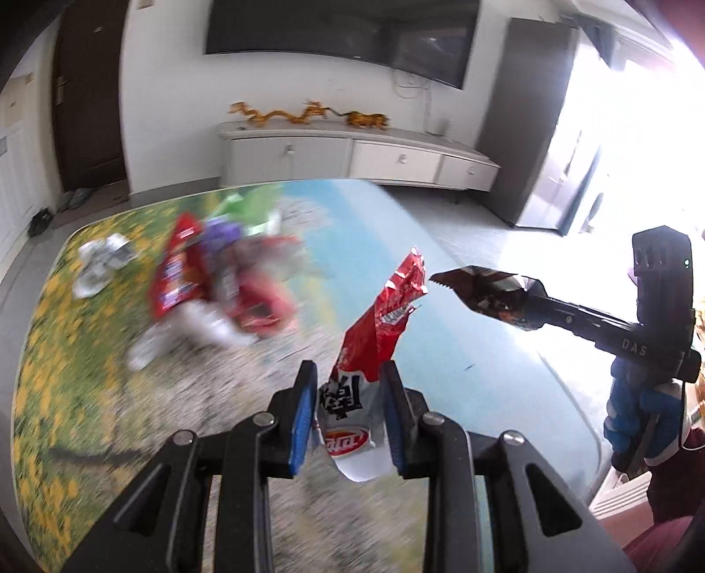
If you stretched a string from the point at column 269, row 441 straight to the point at column 466, row 277, how long would it be in inches? Answer in JSON. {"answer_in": 6.5}
The point at column 248, row 300 is how far from the camera in inches? Answer in JSON. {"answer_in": 8.3}
What's the distance to the point at column 327, row 414 from the camera position in inches? Answer in JSON. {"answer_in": 4.2}
Identify whichever of the point at column 462, row 442 and the point at column 466, row 277 lies farther from the camera. Answer in JSON. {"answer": "point at column 466, row 277"}
Which would the camera see as farther away: the point at column 151, row 374 or the point at column 339, row 233? Answer in JSON. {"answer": "point at column 339, row 233"}
Tell me if the point at column 269, row 441 is nearer to the camera than 1 inch. Answer in JSON. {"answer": false}
